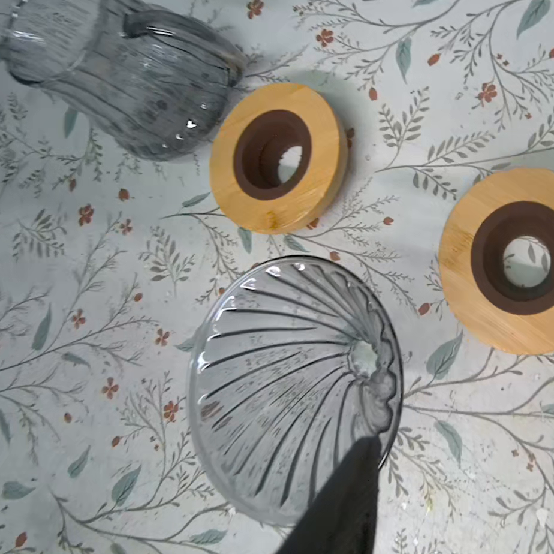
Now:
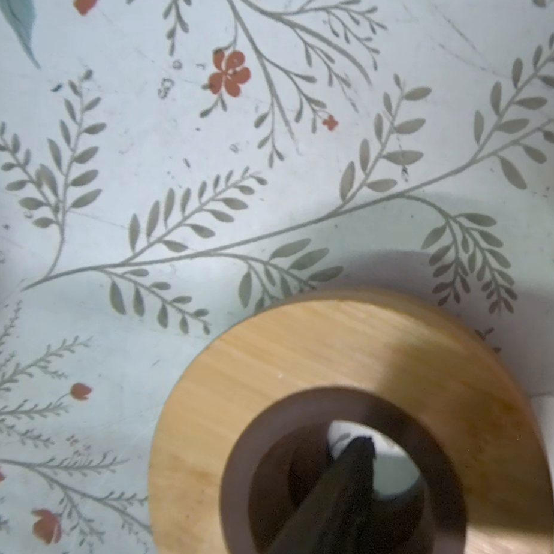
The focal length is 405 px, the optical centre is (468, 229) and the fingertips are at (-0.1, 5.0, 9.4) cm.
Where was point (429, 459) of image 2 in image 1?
out of view
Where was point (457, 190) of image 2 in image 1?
out of view
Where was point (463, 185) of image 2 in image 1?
out of view
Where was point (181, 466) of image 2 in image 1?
[457, 229]
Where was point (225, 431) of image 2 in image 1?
[480, 216]
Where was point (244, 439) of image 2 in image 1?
[486, 220]
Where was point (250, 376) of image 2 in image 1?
[495, 194]
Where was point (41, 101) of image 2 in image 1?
[404, 96]
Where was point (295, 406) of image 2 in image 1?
[510, 208]
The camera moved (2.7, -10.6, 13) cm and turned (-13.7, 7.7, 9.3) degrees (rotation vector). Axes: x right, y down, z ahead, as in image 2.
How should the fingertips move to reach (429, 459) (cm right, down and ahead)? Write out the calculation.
Match in image 1: out of view, so can't triangulate
Estimated depth ≈ 9.2 cm
Right of the camera ≈ -0.9 cm
Down from the camera ≈ 4.9 cm
From the fingertips = (right, down, depth) − fingertips = (-0.9, 4.9, 9.2) − (-0.1, 5.0, 9.4) = (-0.8, -0.1, -0.2) cm
Between the fingers? yes
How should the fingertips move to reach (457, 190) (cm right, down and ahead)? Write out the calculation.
Match in image 1: out of view, so can't triangulate
Estimated depth ≈ 11.4 cm
Right of the camera = (x − centre x) × depth / focal length = (457 − 468) × 11.4 / 405 = -0.3 cm
Down from the camera = (y − centre y) × depth / focal length = (190 − 229) × 11.4 / 405 = -1.1 cm
From the fingertips = (right, down, depth) − fingertips = (-0.3, -1.1, 11.4) − (-0.1, 5.0, 9.4) = (-0.2, -6.1, 2.0) cm
Between the fingers? no
